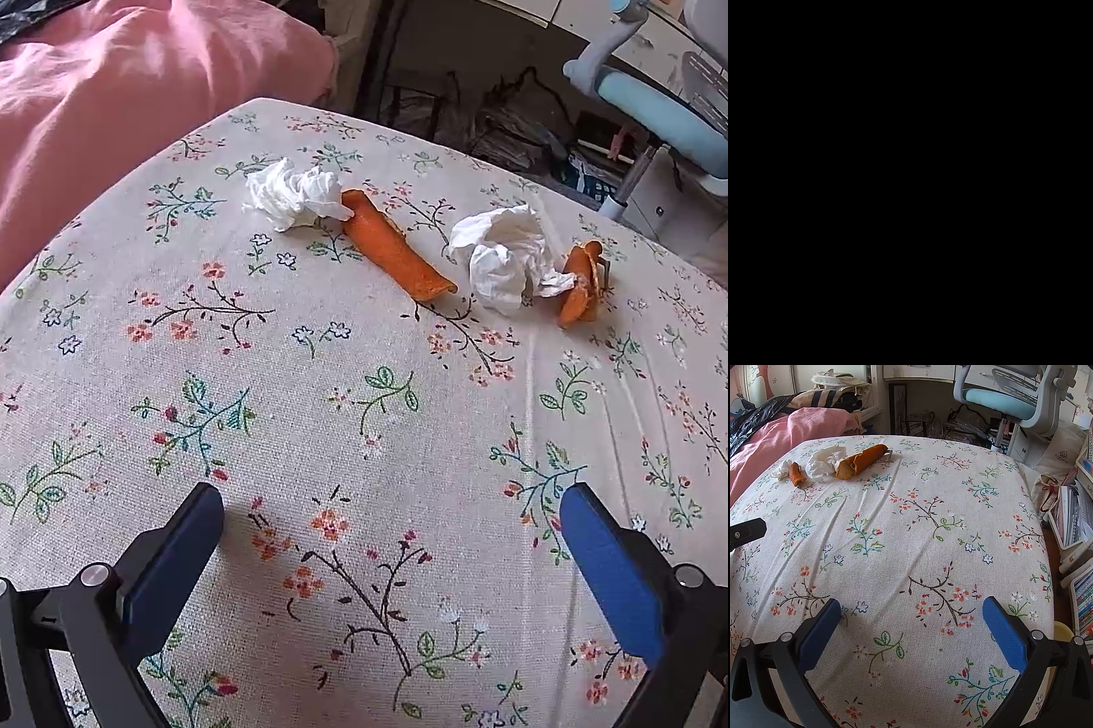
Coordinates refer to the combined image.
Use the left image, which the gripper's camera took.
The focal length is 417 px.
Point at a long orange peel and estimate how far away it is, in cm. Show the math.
Position in the image: (397, 250)
Edge pixels: (375, 264), (404, 236)
Apparent span = sqrt((404 - 375)^2 + (264 - 236)^2) = 40 px
Physical span: about 1.9 cm
Depth = focal length * physical span / apparent span = 417 * 1.9 / 40 = 19.8 cm
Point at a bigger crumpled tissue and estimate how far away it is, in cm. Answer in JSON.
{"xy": [505, 257], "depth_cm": 18.0}
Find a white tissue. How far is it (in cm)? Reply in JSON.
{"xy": [296, 193], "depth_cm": 18.3}
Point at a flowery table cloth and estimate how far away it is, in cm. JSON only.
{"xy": [326, 406], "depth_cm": 14.5}
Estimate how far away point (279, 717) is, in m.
0.081
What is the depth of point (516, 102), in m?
1.155
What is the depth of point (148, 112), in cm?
21.4
